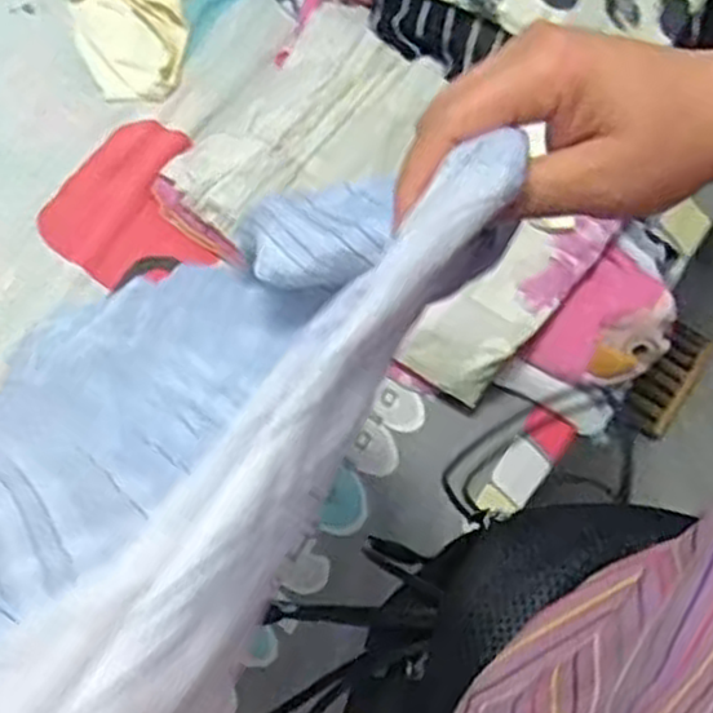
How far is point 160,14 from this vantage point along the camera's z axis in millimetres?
1122

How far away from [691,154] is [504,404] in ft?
2.148

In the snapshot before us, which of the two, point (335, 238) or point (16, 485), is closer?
point (16, 485)

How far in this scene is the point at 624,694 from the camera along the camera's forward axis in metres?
0.293

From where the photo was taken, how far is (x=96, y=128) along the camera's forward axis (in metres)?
1.076

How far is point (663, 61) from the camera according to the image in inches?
13.31

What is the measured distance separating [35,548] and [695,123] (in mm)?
260

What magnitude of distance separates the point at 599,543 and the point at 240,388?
7.08 inches

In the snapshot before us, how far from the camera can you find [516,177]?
304 millimetres

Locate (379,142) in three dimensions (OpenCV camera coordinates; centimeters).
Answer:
(2.1, -22.3, 99.8)

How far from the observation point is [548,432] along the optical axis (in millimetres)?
982

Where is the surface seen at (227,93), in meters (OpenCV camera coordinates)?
(-0.155, -0.312, 1.118)

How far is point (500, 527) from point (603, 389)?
21.82 inches

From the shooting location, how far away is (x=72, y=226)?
0.982 metres

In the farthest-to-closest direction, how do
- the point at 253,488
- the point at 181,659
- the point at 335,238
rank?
1. the point at 335,238
2. the point at 253,488
3. the point at 181,659

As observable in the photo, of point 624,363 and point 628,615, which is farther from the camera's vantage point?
point 624,363

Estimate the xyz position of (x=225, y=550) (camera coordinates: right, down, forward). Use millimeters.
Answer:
(-27, 40, 189)

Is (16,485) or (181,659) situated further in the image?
(16,485)

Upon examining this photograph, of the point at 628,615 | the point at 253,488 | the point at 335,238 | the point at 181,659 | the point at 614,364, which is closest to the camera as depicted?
the point at 181,659

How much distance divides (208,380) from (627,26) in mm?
762

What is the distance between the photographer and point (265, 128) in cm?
99.8

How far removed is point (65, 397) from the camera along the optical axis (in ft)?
1.546
